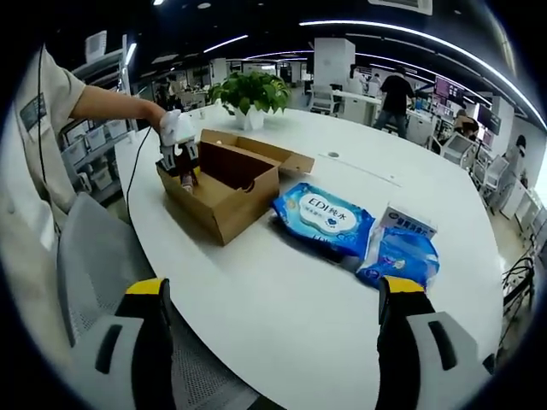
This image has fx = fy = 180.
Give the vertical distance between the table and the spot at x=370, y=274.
0.02 meters
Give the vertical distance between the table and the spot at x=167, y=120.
0.20 meters
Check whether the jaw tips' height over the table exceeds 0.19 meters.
no
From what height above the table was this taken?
0.25 meters
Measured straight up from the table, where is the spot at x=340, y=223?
0.04 meters
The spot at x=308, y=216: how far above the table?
0.04 meters
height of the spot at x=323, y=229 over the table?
0.04 meters
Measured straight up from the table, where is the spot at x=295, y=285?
0.00 meters
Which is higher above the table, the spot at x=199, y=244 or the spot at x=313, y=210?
the spot at x=313, y=210
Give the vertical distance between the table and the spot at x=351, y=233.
0.04 meters
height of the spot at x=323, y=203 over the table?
0.04 meters
